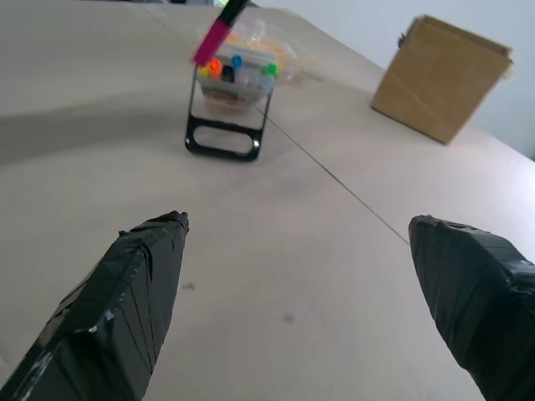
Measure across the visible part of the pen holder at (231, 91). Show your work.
Real size ≈ 10.4 cm
Opposite edges: (220, 156), (239, 48)
Size in the image = √((239 - 220)² + (156 - 48)²) = 110 px
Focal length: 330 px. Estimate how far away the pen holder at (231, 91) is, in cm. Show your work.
Distance from the camera = focal length · real size / size in the image = 330 · 10.4 / 110 = 31.2 cm
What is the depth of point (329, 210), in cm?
32.4
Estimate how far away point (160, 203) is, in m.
0.279
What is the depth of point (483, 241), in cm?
7.3
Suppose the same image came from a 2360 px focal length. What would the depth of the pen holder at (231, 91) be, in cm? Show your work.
Distance from the camera = focal length · real size / size in the image = 2360 · 10.4 / 110 = 223.1 cm
